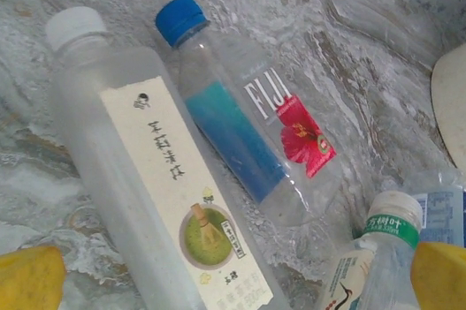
From the camera's view, to catch the white-capped bottle at (156,204) before it topples sideways into the Fiji bottle at (244,133), put the support on its right or left side?

right

Was the camera aimed too far left to have the white-capped bottle at (156,204) centred?

no

